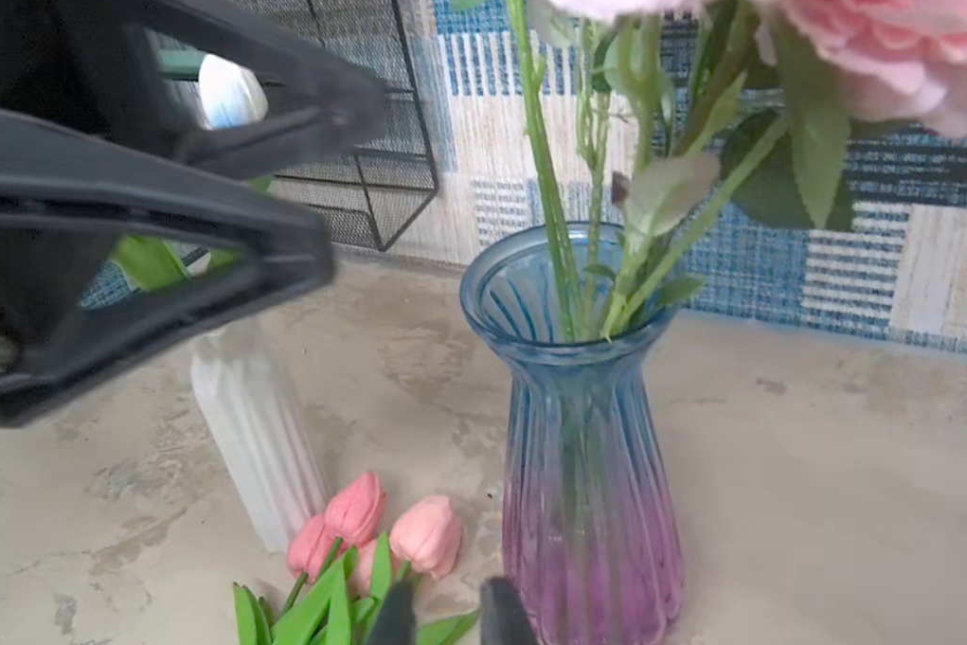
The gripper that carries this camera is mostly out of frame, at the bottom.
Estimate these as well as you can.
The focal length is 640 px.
[request] Say whether the arm needs to shift left or right to align with the soft pink rose located at <930, 8>.
[reply] right
[request] Looking at this photo, what's the depth of the soft pink rose located at <930, 8>, in centimetres? Just the number.
[reply] 12.6
[request] Along the gripper frame's vertical axis, how far is the soft pink rose located at <930, 8> from where the gripper points, in centimetres?
[reply] up 7.3
